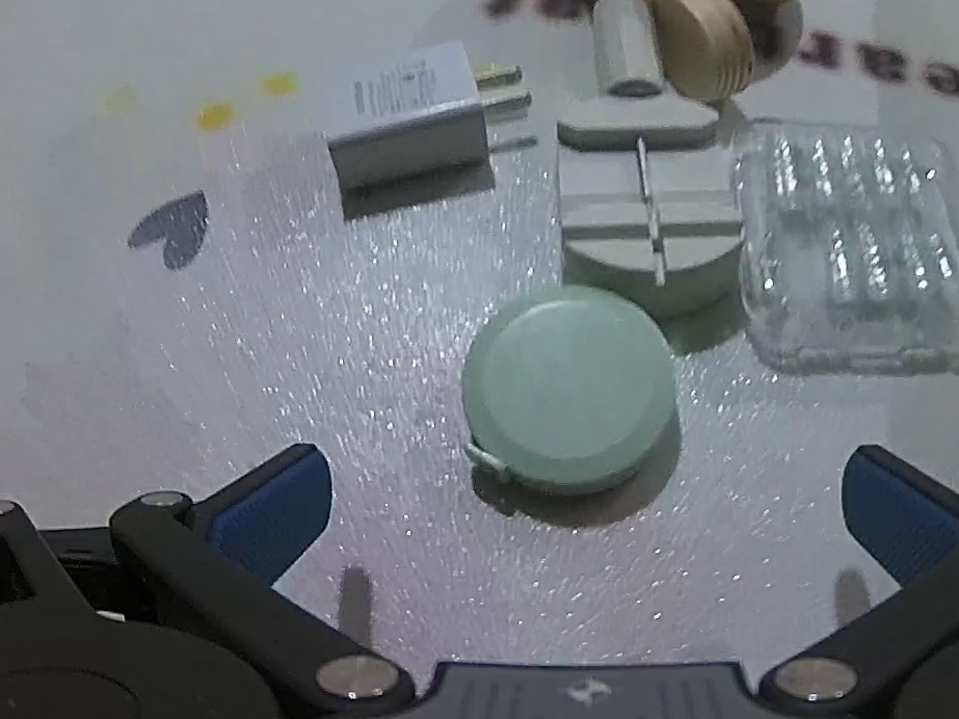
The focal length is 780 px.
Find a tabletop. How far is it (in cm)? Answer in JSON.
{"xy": [70, 241], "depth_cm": 21.8}
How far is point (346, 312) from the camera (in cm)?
20.5
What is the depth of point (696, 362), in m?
0.198
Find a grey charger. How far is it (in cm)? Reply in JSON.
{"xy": [413, 127], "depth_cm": 21.8}
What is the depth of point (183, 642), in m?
0.060
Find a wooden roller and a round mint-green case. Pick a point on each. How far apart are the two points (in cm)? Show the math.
Wooden roller: at (701, 32), depth: about 22.8 cm
Round mint-green case: at (570, 392), depth: about 17.6 cm
Difference across the image: about 10.8 cm
Depth difference = 22.8 - 17.6 = 5.2 cm
Straight-line distance = sqrt(difference across the image^2 + depth difference^2) = sqrt(10.8^2 + 5.2^2) = 12.0 cm
